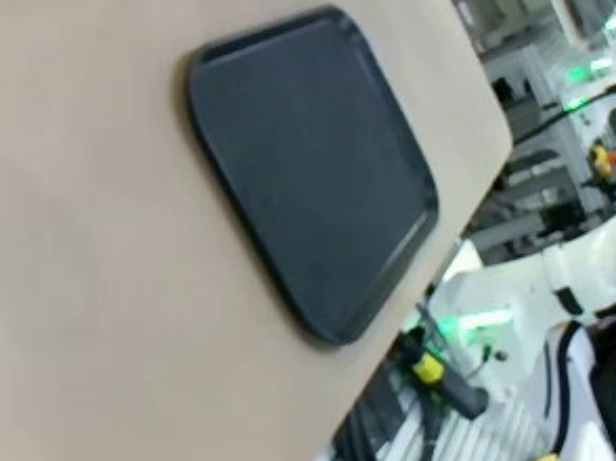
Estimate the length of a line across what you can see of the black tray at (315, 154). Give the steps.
Physical size ≈ 26.5 cm
Edge pixels: (254, 32), (387, 298)
Apparent size = √((387 − 254)² + (298 − 32)²) = 297 px
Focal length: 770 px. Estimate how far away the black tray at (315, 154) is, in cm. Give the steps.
Distance = focal length × physical size / apparent size = 770 × 26.5 / 297 = 68.7 cm
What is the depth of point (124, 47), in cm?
50.0
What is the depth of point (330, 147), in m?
0.703
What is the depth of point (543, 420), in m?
1.365
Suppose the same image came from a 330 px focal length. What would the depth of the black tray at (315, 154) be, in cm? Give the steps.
Distance = focal length × physical size / apparent size = 330 × 26.5 / 297 = 29.4 cm
